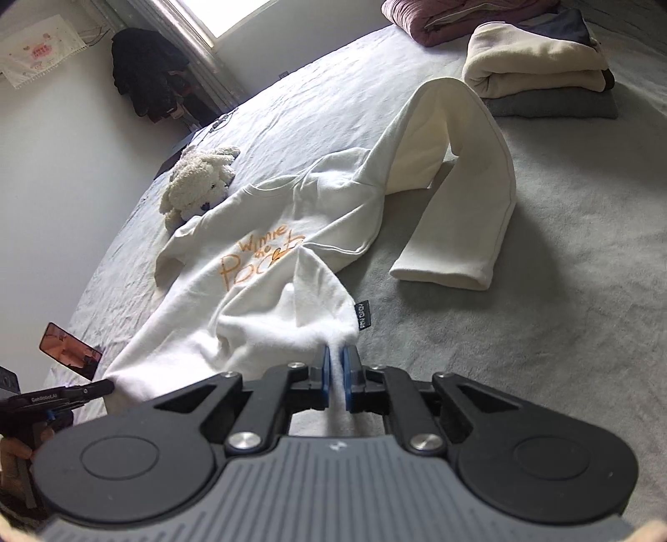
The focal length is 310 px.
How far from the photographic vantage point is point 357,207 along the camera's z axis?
313mm

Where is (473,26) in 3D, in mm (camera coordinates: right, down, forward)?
(350, -633, 533)

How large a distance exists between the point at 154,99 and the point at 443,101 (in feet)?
8.343

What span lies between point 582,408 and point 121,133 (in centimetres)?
276.1

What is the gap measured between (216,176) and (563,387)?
2.194 ft

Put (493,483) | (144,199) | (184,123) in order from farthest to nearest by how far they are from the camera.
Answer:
1. (184,123)
2. (144,199)
3. (493,483)

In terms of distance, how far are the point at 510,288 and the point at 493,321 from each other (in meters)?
0.029

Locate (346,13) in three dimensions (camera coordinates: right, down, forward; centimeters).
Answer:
(8.2, -193.7, 167.2)

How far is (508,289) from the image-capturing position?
0.655 feet

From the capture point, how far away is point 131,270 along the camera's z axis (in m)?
0.731

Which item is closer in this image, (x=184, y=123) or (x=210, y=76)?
(x=210, y=76)

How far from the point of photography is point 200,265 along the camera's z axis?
0.440 metres

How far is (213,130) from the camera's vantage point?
52.21 inches

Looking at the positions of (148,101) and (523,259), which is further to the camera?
(148,101)

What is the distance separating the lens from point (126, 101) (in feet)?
6.053

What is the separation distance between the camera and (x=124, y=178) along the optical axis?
183.1 cm

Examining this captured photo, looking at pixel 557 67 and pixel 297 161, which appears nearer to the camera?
pixel 557 67

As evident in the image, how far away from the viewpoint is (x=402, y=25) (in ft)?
2.125

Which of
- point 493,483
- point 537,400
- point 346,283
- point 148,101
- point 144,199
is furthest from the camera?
point 148,101

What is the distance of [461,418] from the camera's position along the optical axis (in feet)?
0.212

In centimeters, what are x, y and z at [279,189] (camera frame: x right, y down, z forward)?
(-7.8, -12.0, 41.5)

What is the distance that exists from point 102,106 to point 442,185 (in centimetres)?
268.1

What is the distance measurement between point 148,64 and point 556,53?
2.671 m
